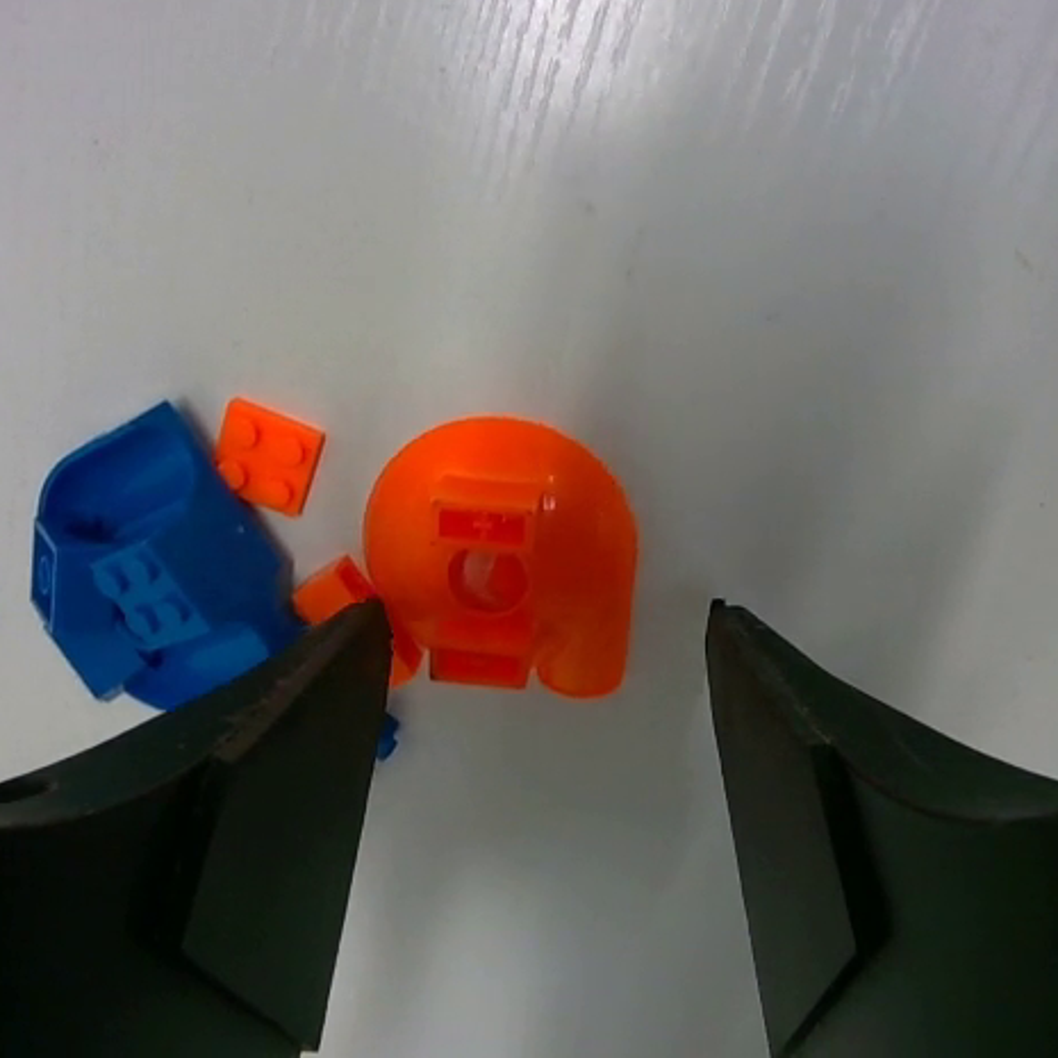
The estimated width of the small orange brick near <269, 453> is 16 millimeters.
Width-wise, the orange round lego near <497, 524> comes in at 46 millimeters.
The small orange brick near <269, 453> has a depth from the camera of 149 millimeters.
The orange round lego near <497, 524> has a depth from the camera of 137 millimeters.
